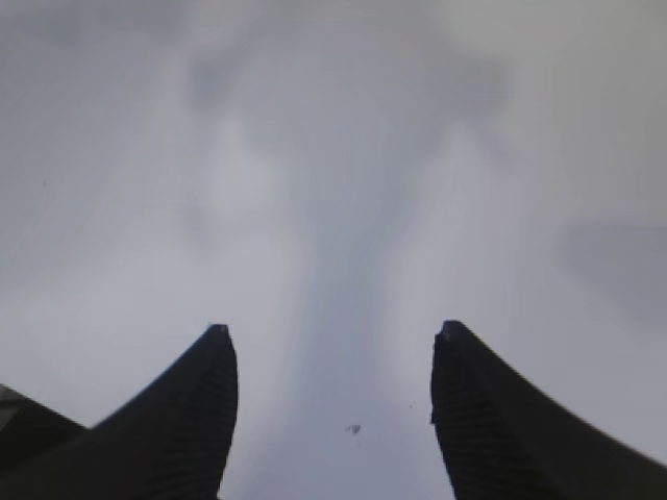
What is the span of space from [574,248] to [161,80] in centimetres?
24.4

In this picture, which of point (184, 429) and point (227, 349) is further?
point (227, 349)

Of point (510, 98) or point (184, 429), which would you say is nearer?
point (184, 429)

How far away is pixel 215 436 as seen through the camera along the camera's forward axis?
0.329 feet

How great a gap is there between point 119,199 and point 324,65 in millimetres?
139

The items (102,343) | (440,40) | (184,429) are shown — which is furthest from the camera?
(102,343)

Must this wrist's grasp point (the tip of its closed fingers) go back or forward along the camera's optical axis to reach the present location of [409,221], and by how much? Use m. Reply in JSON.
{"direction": "forward", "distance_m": 0.162}

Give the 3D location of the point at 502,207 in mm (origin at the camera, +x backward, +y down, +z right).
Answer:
(-278, -12, 91)

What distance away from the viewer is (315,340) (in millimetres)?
293

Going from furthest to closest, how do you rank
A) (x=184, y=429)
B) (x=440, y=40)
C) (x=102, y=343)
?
(x=102, y=343), (x=440, y=40), (x=184, y=429)

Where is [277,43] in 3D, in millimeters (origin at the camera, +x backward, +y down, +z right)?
(-279, -102, -32)

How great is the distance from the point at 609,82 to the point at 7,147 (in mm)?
333

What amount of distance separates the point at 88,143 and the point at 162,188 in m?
0.049

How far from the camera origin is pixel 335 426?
0.296 metres

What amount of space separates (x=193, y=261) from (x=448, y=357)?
0.218 m

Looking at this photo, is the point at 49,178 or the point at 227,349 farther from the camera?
the point at 49,178

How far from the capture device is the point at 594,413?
0.284 metres

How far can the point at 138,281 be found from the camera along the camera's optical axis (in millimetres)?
298

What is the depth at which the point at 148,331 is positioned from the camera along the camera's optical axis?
30.0 centimetres

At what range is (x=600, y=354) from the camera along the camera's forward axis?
281 mm

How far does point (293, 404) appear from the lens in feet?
0.973

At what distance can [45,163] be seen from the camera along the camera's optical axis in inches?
11.62

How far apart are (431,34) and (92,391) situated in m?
0.281

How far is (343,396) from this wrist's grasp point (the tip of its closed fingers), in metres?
0.187

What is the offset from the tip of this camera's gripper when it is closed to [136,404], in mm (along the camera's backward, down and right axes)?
(38, 3, -31)

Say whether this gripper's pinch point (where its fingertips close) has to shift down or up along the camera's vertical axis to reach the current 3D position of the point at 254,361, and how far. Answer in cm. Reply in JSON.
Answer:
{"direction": "down", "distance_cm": 5.1}

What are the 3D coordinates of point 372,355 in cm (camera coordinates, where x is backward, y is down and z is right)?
(-29.1, 7.1, 2.1)
